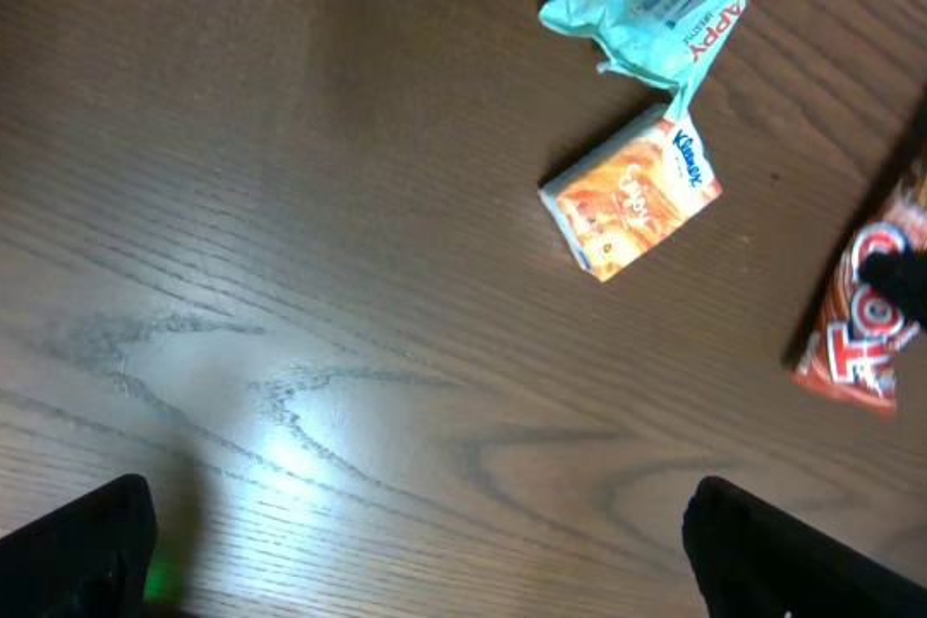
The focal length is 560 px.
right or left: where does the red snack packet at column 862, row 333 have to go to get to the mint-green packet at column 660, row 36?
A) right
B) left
B)
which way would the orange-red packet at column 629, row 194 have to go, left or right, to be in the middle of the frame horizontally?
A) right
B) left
B)
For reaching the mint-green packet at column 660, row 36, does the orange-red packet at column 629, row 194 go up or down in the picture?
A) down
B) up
B)
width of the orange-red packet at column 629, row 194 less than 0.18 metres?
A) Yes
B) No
A)
